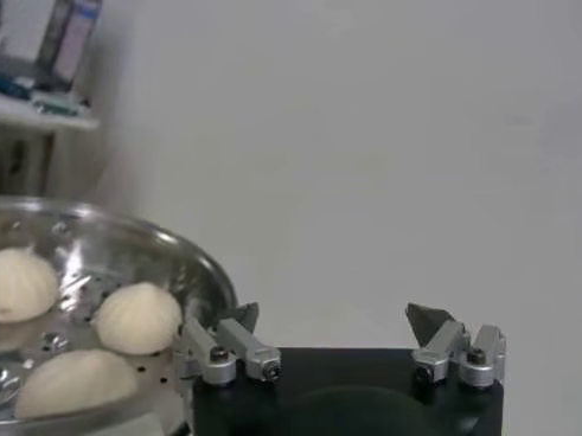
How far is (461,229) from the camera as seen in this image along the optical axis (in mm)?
385

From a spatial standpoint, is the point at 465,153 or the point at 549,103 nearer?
the point at 549,103

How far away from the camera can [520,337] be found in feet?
1.114

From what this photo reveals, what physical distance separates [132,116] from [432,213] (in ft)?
2.883

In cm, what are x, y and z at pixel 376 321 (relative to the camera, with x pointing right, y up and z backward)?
(10.3, -12.4, -45.8)

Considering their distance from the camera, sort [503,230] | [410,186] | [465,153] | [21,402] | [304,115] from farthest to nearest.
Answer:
[304,115]
[410,186]
[465,153]
[503,230]
[21,402]

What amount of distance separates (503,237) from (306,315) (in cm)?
28.8

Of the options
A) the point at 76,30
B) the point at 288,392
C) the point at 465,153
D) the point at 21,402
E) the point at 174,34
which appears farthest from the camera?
the point at 76,30

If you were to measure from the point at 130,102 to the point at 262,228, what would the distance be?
645 mm

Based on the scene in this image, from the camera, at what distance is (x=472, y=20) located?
39.1cm

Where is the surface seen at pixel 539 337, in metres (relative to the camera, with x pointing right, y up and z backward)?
(0.221, -0.106, -0.328)

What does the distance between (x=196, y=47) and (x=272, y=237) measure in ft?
1.503

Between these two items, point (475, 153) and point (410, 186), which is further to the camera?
point (410, 186)

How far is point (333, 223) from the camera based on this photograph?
0.514 meters

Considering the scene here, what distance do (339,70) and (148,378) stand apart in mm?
425

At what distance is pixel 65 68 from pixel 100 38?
193mm

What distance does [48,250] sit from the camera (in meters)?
0.450

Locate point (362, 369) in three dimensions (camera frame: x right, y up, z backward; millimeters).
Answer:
(28, -60, -152)

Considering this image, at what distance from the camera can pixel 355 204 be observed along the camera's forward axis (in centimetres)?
48.8

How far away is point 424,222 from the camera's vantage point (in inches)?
16.38

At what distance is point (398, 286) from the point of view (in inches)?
17.17

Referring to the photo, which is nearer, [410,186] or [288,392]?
[288,392]

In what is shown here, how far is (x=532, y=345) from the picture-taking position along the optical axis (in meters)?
0.332
